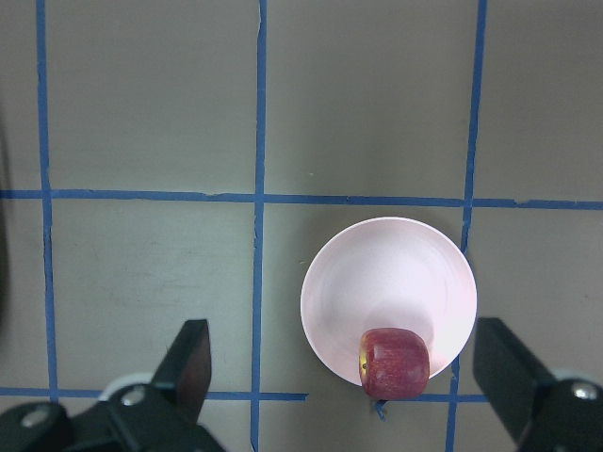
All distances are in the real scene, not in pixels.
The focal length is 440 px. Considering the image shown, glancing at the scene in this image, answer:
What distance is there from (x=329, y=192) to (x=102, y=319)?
0.30 m

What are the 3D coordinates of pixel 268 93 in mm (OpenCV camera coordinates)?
(-45, -145, 488)

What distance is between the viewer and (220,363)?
524 millimetres

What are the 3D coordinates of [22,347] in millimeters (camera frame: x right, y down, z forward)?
(-337, 144, 515)

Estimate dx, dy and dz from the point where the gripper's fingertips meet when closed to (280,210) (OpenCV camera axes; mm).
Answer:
(-44, -54, 345)

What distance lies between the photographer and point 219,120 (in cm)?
49.0

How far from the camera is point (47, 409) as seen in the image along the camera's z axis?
0.10 metres

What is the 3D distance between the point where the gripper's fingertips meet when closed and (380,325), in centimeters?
37.5

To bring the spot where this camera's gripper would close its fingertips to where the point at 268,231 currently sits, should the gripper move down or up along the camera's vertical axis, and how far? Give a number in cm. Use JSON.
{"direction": "up", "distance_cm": 3.1}

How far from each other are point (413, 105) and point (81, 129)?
1.213ft

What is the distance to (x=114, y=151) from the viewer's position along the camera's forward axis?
1.612 ft

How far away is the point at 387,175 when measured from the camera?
1.647 feet

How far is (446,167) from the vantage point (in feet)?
1.65

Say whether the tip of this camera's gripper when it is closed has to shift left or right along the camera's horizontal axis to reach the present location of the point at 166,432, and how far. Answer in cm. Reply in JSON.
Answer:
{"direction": "left", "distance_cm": 3.7}

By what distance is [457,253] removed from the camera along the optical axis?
0.49 metres

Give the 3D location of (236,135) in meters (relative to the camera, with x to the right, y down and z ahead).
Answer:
(-0.082, -0.100, 0.492)

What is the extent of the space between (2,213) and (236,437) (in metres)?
0.38

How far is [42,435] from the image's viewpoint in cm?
8.7

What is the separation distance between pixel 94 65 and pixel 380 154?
1.079 ft

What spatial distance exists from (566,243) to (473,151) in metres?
0.16

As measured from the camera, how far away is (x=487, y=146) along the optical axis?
1.642 ft

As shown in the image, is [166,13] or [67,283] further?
[67,283]

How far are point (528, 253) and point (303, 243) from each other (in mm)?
263
